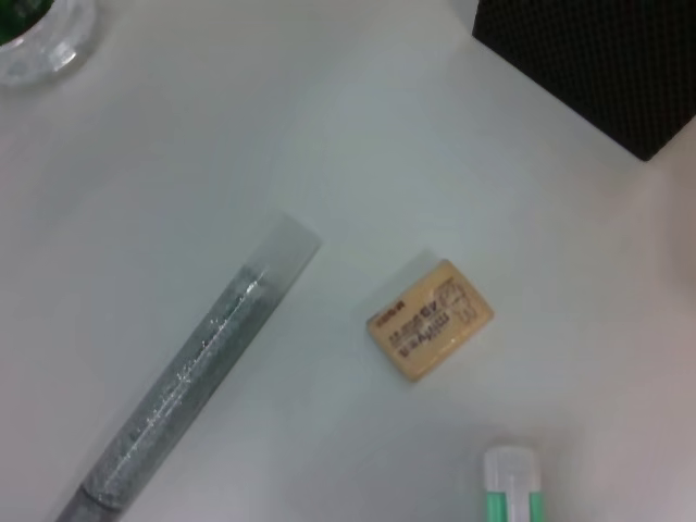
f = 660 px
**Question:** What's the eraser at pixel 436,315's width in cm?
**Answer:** 2.2

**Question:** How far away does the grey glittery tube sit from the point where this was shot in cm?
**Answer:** 19.6

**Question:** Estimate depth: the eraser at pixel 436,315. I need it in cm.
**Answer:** 19.1

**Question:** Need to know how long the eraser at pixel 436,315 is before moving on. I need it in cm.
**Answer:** 3.2

